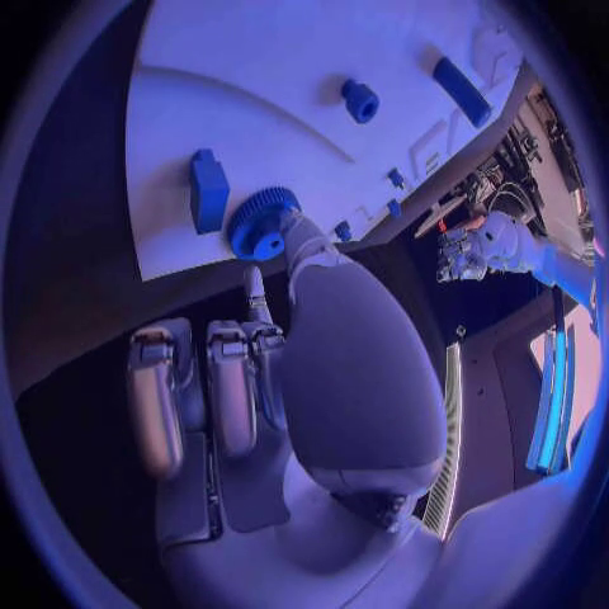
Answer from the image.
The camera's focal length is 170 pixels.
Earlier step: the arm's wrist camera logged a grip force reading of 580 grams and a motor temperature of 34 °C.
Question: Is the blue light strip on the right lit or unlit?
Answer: Lit

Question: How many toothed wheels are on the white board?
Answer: Just one

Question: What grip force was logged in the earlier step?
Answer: 580 grams

Question: Can you tell how far the small blue block at [208, 189] is from the camera?
Answer: Looks like 5.3 centimetres.

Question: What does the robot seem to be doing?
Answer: Handling a blue gear at a board

Question: From the camera's point of view, is the point at [407, 179] or the gear at [263, 221] farther away?
Answer: The point at [407, 179].

Question: Depth reading at the point at [315, 165]?
Answer: The camera is 10.6 centimetres from the point at [315, 165].

